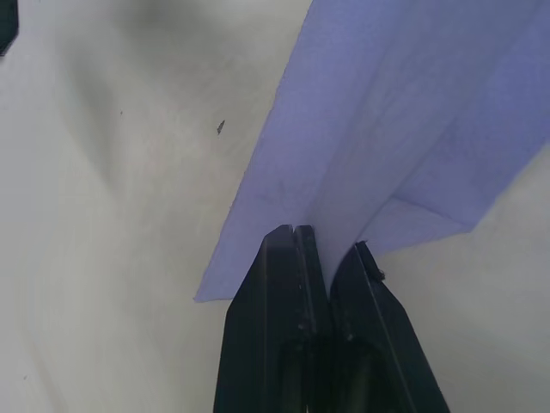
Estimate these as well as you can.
Check which of pixel [319, 397] and pixel [459, 239] is farther from the camera.
=> Pixel [459, 239] is deeper.
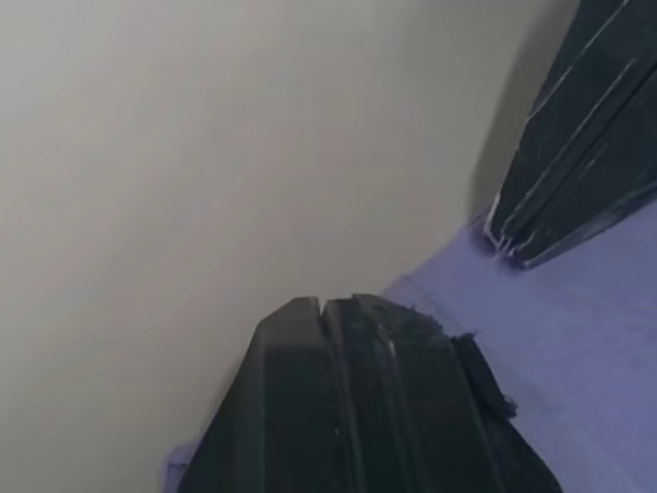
Check which of pixel [162, 207] and pixel [415, 354] is farther from the camera.
=> Pixel [162, 207] is deeper.
